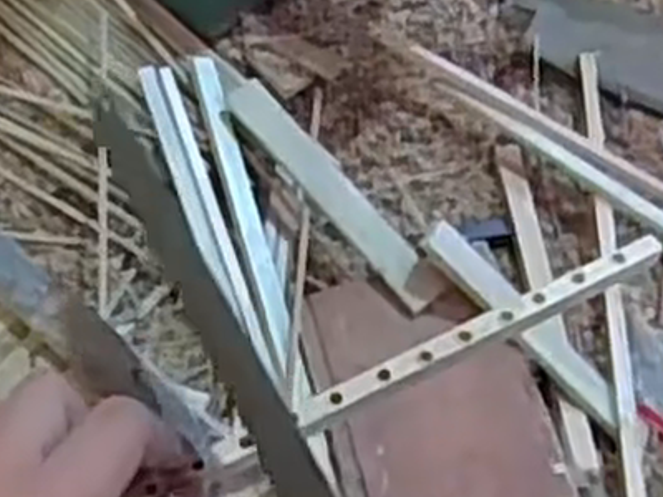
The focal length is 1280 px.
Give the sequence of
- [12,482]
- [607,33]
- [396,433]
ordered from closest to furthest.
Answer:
1. [12,482]
2. [396,433]
3. [607,33]

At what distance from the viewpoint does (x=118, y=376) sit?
471 mm

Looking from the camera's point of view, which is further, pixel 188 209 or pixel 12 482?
pixel 188 209

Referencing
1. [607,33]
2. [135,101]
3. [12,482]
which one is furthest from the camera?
[607,33]

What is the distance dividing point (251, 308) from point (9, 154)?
8.09 inches

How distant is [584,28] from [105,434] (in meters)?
0.72

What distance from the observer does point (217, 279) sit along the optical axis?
0.86 metres

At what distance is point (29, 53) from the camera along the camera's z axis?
91.8cm

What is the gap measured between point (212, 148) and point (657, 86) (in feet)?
1.21

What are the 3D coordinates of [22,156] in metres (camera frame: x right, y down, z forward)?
(-0.216, -0.064, 0.893)

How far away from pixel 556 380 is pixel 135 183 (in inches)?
12.38

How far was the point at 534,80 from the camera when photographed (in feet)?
3.31

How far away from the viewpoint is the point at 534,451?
0.81 m

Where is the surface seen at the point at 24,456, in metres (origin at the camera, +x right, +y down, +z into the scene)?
(-0.093, 0.063, 0.397)

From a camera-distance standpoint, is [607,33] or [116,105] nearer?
[116,105]

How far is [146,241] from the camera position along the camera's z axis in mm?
887

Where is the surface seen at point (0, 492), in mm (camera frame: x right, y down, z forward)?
(-98, 72, 388)

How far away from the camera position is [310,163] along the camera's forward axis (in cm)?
88.3

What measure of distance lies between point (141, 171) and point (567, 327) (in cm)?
31.4

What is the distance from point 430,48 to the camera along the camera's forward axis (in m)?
0.98

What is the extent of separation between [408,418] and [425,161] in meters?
0.23

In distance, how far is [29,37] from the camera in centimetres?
92.3

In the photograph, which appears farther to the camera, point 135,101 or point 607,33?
point 607,33
